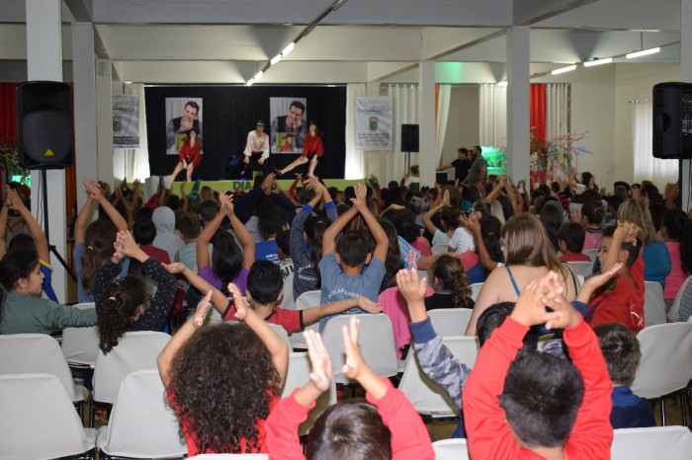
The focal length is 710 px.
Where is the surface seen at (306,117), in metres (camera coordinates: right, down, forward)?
(-1.00, -2.89, 18.27)

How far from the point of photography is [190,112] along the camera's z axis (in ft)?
58.6

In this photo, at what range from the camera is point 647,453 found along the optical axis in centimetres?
207

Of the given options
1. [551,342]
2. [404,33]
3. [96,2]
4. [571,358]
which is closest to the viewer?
[571,358]

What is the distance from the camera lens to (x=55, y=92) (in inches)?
236

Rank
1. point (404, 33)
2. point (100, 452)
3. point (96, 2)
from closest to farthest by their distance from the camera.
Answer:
point (100, 452) < point (96, 2) < point (404, 33)

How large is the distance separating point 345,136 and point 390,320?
15.0 metres

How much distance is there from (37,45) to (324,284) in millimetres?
3855

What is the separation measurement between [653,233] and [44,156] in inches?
189

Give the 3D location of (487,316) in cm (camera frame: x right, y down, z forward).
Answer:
(45, 28, 228)

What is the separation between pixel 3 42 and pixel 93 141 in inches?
184

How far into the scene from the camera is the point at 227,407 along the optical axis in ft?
6.65

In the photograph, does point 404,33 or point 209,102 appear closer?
point 404,33

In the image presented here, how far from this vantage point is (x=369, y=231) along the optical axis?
4812 mm

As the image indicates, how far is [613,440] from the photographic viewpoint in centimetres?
205

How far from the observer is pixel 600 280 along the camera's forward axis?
211cm

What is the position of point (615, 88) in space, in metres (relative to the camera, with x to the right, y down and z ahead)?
(7.41, -3.90, 19.53)

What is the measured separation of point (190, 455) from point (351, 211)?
2457 mm

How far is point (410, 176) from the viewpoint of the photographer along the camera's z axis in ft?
53.7

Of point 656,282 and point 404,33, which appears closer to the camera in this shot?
point 656,282

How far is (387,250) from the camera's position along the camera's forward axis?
163 inches

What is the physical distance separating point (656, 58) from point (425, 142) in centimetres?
619
